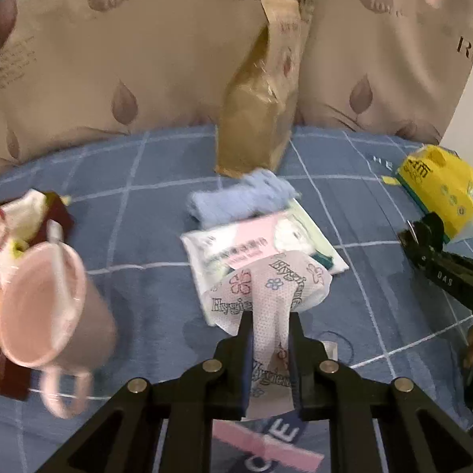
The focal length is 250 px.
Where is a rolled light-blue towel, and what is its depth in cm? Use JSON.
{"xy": [242, 199], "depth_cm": 23.1}
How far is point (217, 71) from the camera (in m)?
0.318
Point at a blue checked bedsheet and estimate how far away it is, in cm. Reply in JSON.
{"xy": [146, 249], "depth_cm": 23.0}
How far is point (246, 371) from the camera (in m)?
0.079
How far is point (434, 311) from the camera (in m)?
0.227
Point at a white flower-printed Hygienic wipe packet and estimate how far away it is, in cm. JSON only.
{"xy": [274, 293], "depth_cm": 12.3}
